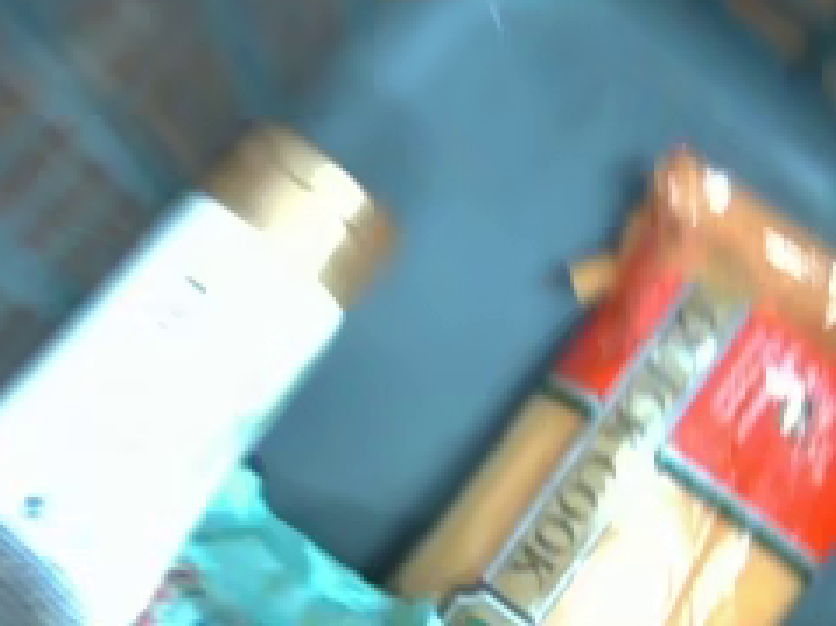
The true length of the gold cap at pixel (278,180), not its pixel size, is 5 cm.
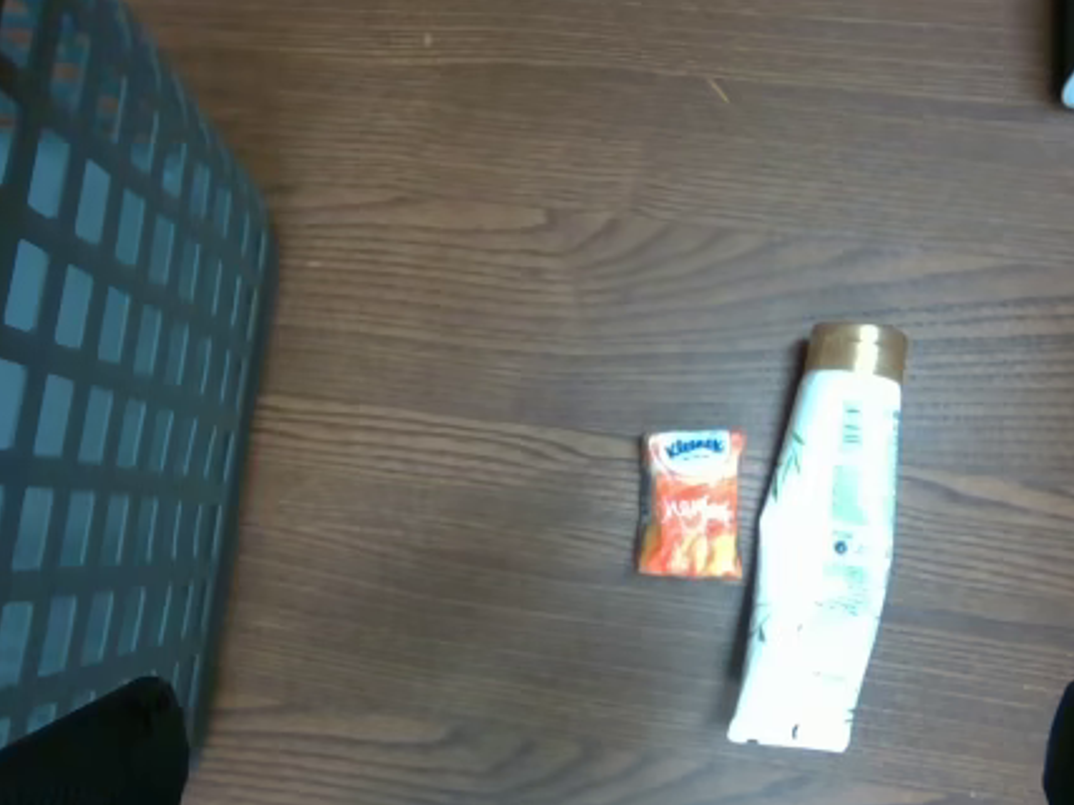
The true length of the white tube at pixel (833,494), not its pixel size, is 21 cm.
